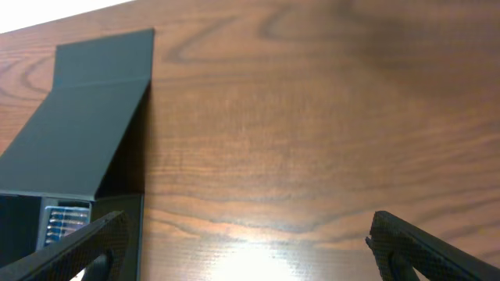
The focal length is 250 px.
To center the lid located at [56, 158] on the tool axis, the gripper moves 24.6 cm to the left and 8.5 cm down.
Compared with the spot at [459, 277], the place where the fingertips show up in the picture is higher.
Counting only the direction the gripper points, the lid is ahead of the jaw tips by 20.8 cm.
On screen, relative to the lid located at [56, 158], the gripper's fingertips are lower.
